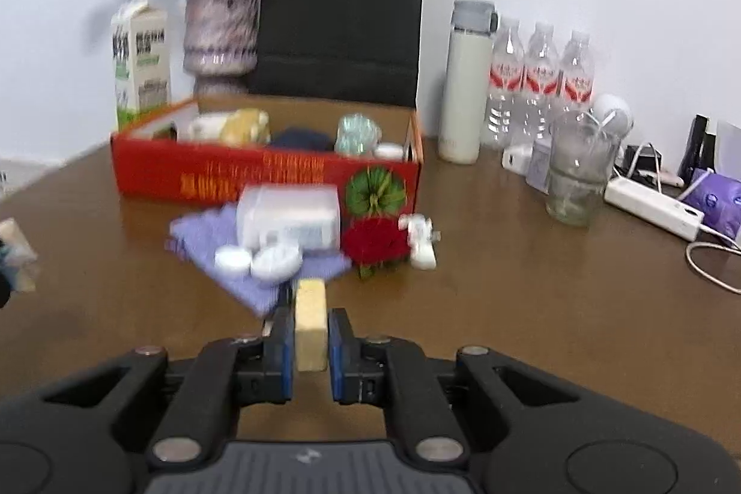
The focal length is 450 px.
Question: To tow the purple cloth at (213, 243) toward the nearer side edge of the picture, do you pull it right?
Answer: no

Question: To centre the purple cloth at (213, 243) in the next shot, should the wrist yaw right or left?
Answer: left

Question: Is it correct to say that the red rose at (375, 240) sits farther from the camera than the white flask at (466, 80)?
Answer: no

Question: Is the white plastic pack at (288, 222)'s center x pixel coordinate less than the white flask at (466, 80)'s?
Answer: yes

